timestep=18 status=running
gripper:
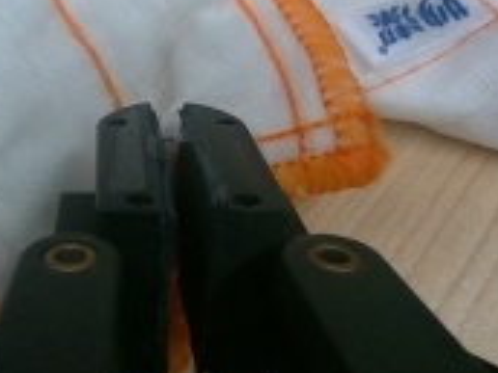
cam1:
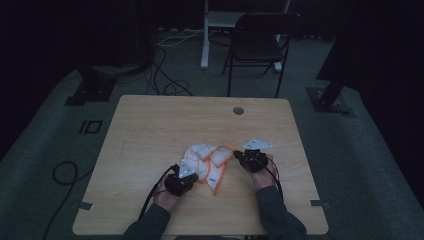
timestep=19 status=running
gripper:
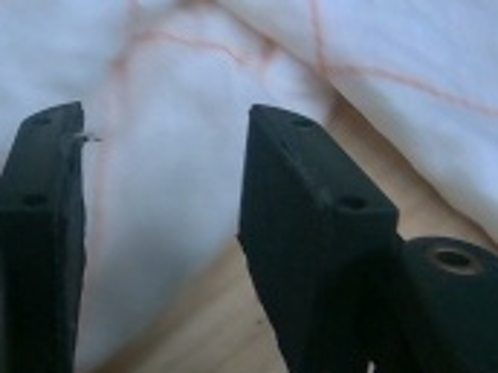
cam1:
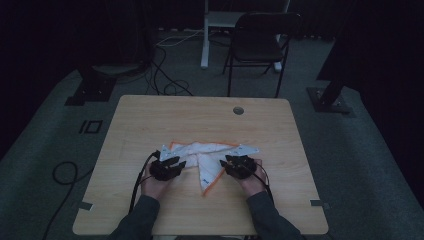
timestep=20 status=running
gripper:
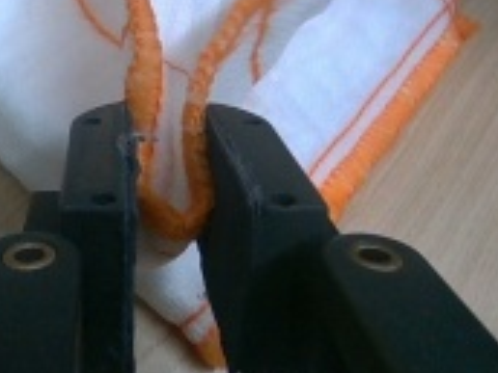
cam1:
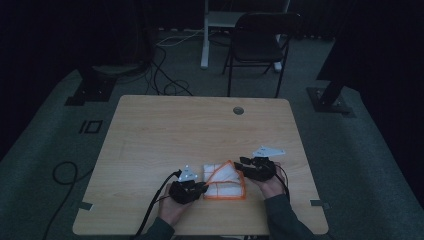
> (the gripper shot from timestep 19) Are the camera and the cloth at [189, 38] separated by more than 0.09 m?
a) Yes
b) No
a) Yes
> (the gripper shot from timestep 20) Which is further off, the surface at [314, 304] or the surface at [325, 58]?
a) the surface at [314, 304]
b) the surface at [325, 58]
b) the surface at [325, 58]
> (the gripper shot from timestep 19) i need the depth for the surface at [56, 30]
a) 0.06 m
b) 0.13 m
b) 0.13 m
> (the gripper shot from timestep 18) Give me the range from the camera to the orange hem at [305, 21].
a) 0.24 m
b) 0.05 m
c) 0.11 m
c) 0.11 m
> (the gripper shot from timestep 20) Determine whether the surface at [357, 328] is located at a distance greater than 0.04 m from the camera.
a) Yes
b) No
a) Yes
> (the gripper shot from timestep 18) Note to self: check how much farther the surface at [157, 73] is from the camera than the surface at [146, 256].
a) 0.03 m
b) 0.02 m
a) 0.03 m
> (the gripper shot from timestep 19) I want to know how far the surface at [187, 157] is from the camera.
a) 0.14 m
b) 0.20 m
a) 0.14 m
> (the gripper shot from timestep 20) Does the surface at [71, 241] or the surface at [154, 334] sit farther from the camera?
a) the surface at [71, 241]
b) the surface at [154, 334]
b) the surface at [154, 334]
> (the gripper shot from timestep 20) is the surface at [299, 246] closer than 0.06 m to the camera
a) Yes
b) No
b) No
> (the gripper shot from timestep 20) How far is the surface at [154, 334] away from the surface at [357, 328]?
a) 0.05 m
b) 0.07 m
b) 0.07 m
